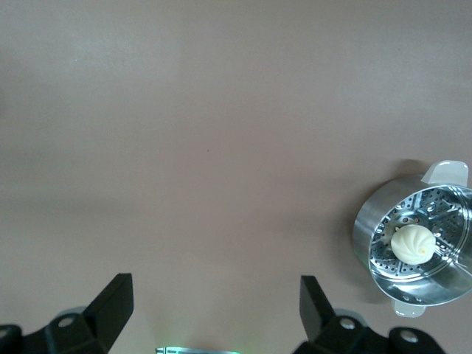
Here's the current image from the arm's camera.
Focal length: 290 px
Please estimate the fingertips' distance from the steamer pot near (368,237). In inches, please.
Around 16.8 inches
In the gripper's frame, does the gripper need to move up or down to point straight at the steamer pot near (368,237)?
Down
